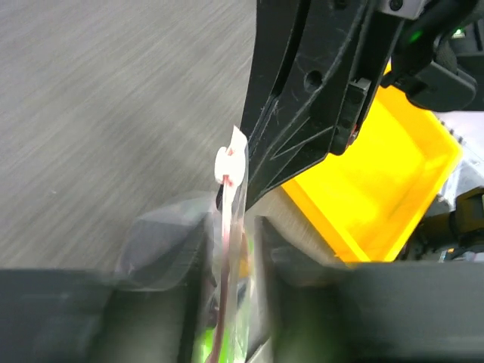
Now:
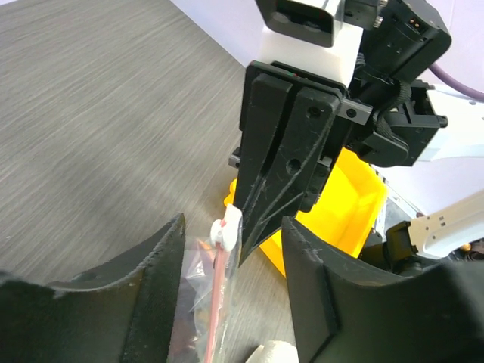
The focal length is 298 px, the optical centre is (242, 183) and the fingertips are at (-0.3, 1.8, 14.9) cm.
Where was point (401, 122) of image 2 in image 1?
[469, 49]
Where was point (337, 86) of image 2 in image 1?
out of view
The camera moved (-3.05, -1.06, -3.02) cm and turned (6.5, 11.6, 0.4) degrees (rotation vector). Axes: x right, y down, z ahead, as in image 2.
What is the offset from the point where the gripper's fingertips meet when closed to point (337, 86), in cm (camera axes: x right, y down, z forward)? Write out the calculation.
Match in image 1: out of view, so can't triangulate
Estimated depth ≈ 17.0 cm
Right of the camera = (x − centre x) × depth / focal length = (337 − 242) × 17.0 / 298 = 5.4 cm
Down from the camera = (y − centre y) × depth / focal length = (86 − 183) × 17.0 / 298 = -5.5 cm
From the fingertips = (right, down, depth) − fingertips = (5.4, -5.5, 17.0) − (-0.3, 1.8, 14.9) = (5.7, -7.3, 2.1) cm
Would closing now pinch that exact spot? no
